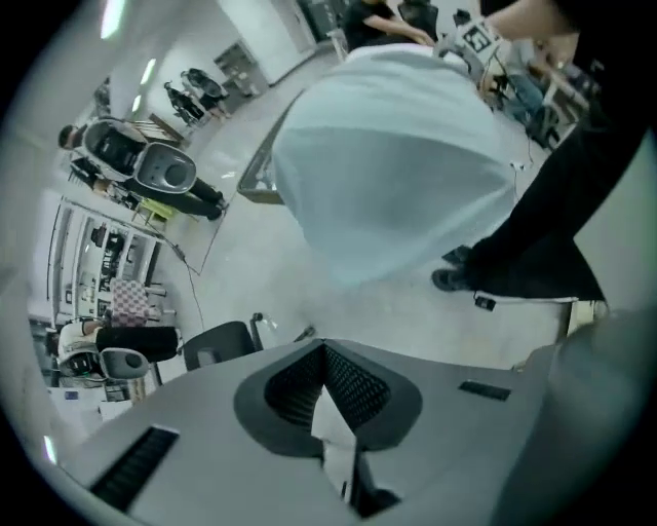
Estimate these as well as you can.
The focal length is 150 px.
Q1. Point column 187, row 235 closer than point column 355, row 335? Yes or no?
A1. No

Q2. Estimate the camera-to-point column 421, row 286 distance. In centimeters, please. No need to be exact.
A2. About 78 cm from the camera.

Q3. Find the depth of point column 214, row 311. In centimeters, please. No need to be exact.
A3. About 121 cm from the camera.

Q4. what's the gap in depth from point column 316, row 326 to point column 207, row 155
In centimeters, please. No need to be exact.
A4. 119 cm, approximately.

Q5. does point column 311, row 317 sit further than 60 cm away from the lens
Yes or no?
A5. Yes

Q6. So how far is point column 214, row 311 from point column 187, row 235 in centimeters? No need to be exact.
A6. About 123 cm, straight-line.

